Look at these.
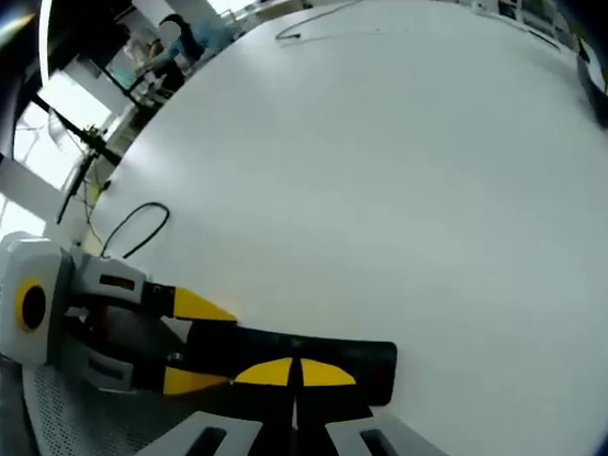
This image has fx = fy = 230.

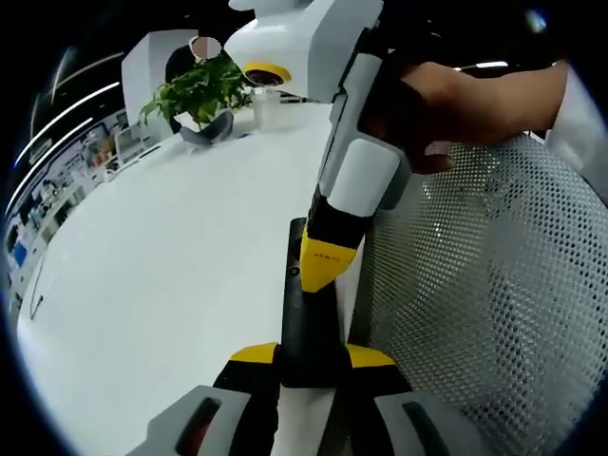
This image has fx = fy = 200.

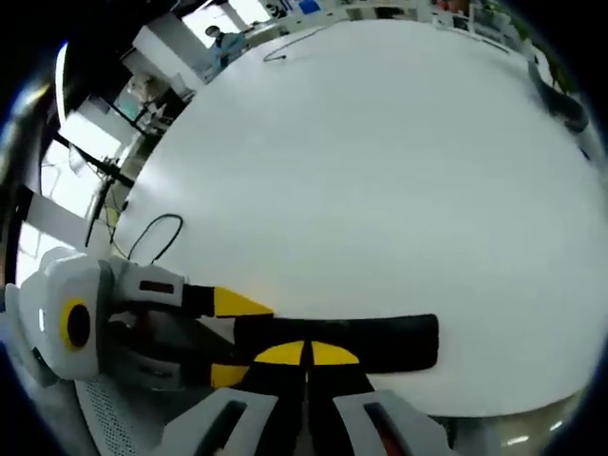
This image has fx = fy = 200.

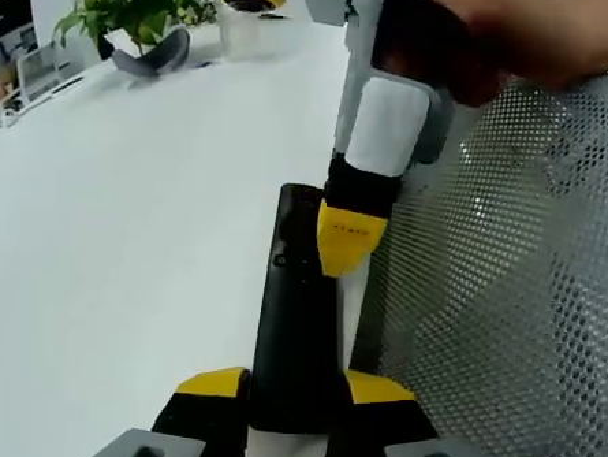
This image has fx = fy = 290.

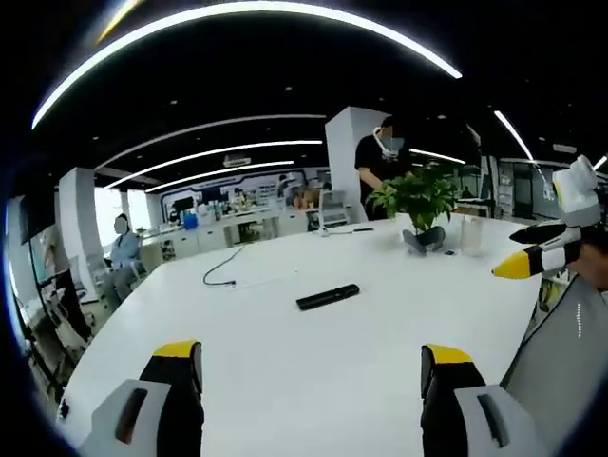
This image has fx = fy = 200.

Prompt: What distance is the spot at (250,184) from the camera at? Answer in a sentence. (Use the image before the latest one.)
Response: The spot at (250,184) sits about 222 millimeters away.

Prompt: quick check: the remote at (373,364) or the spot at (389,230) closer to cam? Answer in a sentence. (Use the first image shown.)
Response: The remote at (373,364) is closer.

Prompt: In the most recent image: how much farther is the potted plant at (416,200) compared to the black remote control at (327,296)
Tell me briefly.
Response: by 237 millimeters

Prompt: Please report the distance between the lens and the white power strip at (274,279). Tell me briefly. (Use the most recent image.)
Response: About 594 millimeters.

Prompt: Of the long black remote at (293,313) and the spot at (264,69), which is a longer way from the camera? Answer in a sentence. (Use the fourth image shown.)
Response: That's the spot at (264,69).

